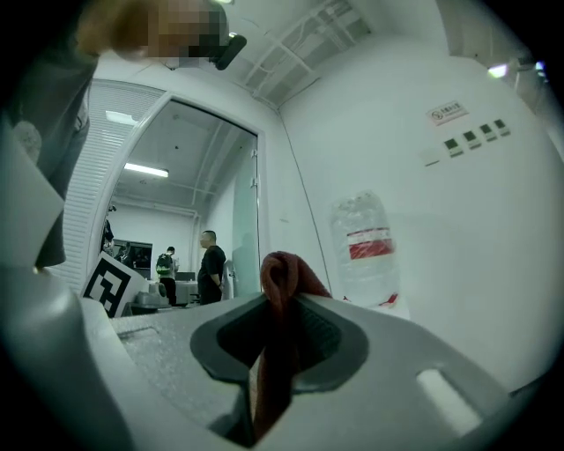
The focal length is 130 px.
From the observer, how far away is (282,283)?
0.317 ft

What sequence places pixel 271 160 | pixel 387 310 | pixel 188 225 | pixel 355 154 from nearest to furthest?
pixel 387 310 → pixel 355 154 → pixel 271 160 → pixel 188 225

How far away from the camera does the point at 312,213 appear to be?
2.957 feet

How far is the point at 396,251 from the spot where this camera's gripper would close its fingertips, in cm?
53.4

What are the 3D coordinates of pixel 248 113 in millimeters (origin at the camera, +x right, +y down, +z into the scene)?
(-370, -1207, 1133)

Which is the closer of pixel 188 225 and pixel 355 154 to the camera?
pixel 355 154

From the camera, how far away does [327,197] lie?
826mm

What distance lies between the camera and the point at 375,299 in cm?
37.9

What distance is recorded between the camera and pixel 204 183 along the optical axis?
3.18 m

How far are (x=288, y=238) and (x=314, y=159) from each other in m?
0.64

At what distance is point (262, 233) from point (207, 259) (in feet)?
3.25

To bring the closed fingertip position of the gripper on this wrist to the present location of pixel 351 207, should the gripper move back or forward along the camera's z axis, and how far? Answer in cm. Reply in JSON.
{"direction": "forward", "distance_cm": 35.9}

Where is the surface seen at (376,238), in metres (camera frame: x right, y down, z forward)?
(0.326, 0.040, 0.408)

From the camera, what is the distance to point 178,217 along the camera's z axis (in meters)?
3.54

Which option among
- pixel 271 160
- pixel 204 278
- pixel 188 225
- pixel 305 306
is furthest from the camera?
pixel 188 225

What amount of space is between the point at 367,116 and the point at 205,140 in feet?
9.71

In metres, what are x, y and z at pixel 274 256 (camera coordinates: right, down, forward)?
(-0.007, 0.024, 0.107)

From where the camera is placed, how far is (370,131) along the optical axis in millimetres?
626

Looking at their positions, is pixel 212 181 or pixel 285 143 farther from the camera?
pixel 212 181

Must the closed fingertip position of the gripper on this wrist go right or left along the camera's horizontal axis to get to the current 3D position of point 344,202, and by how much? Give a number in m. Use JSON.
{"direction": "right", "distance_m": 0.243}

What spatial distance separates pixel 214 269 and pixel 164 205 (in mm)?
3444

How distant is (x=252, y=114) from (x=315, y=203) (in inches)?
48.02

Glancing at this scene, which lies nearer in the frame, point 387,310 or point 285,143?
point 387,310

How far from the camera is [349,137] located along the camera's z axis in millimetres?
733

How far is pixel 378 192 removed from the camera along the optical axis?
595mm

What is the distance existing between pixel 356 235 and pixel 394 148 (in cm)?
56.9

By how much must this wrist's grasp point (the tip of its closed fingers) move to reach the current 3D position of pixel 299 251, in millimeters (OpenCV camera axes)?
(123, 124, 837)
